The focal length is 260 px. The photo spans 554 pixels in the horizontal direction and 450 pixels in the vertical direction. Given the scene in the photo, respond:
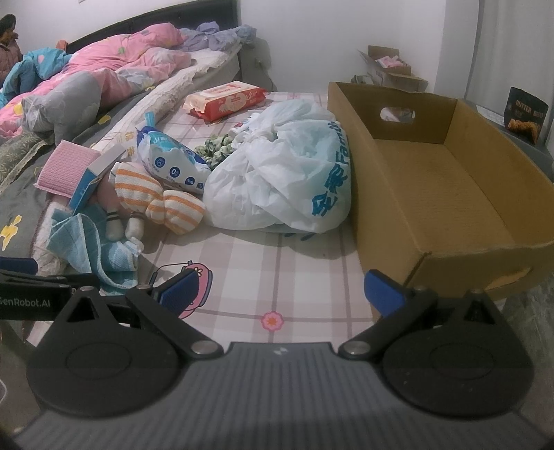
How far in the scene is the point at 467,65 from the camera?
1104 millimetres

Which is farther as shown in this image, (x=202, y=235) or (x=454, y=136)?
(x=454, y=136)

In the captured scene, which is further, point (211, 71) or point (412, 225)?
point (211, 71)

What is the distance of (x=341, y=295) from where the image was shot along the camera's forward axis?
0.245 meters

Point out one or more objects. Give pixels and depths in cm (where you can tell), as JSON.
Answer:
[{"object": "cardboard box", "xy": [432, 194], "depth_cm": 34.8}, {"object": "plastic bag", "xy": [332, 162], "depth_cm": 24.7}, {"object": "dark bag", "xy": [526, 114]}]

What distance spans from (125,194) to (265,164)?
0.544 ft

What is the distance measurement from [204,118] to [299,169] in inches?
15.90

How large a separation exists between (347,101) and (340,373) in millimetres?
322

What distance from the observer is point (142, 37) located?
111.4 centimetres

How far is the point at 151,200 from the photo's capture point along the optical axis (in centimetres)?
26.7

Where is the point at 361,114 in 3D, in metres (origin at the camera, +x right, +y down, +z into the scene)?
(0.150, -0.192, 0.439)

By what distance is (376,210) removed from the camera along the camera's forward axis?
217mm

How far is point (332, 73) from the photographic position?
177.6cm

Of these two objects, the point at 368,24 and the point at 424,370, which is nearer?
the point at 424,370

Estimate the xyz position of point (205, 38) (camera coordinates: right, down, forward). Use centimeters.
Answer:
(-47.6, -111.0, 127.6)

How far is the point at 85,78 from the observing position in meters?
0.449

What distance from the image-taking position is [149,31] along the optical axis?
1150 mm

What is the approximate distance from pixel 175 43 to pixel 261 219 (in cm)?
169.1
